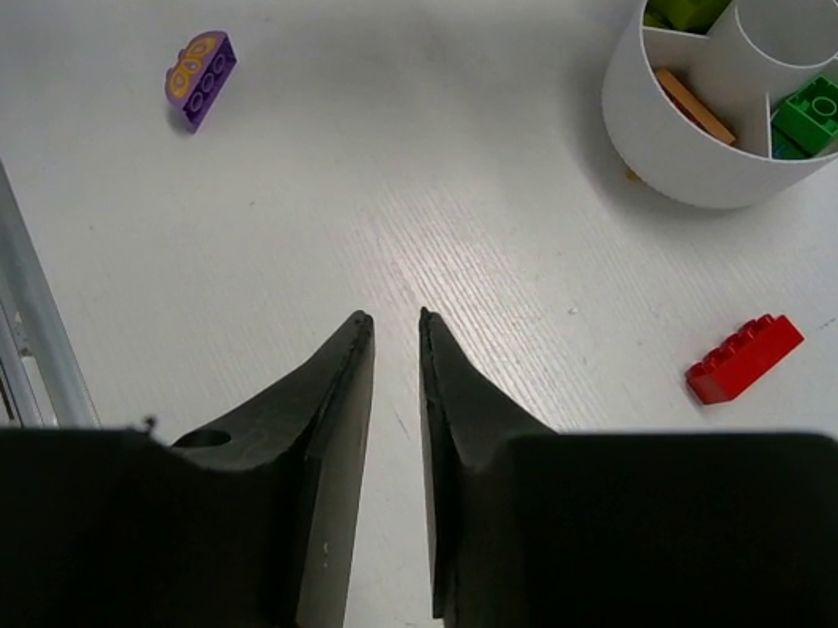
Q: Scanning this photo from bottom to top, which do you reach first, the purple lego at (206, 62) or the small red lego at (718, 378)?
A: The small red lego
Q: Suppose the purple lego at (206, 62) slid a tiny bit right within the picture. Would its on-screen distance from the small red lego at (718, 378) grow?
A: No
Q: Suppose I flip the picture like a mirror. Where does the small red lego at (718, 378) land relative to the purple lego at (206, 62): left or right?
A: Left
Q: If a scanner read this picture from top to bottom, which of the purple lego at (206, 62) or the small red lego at (718, 378) would get scanned first?
A: The purple lego
